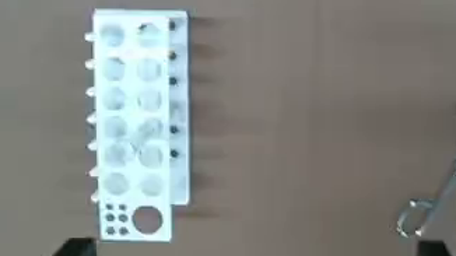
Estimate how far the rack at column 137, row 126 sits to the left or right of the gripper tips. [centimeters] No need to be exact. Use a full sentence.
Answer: The left-right offset of the rack at column 137, row 126 with respect to the end effector is 14 centimeters to the left.
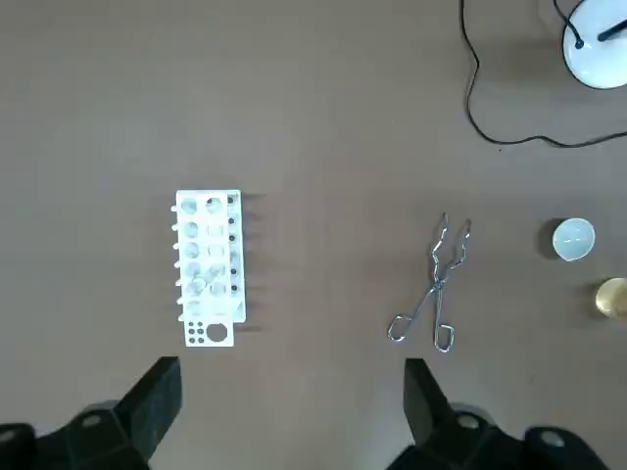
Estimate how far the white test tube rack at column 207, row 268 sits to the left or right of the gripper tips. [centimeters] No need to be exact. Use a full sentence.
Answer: The left-right offset of the white test tube rack at column 207, row 268 with respect to the end effector is 15 centimeters to the left.
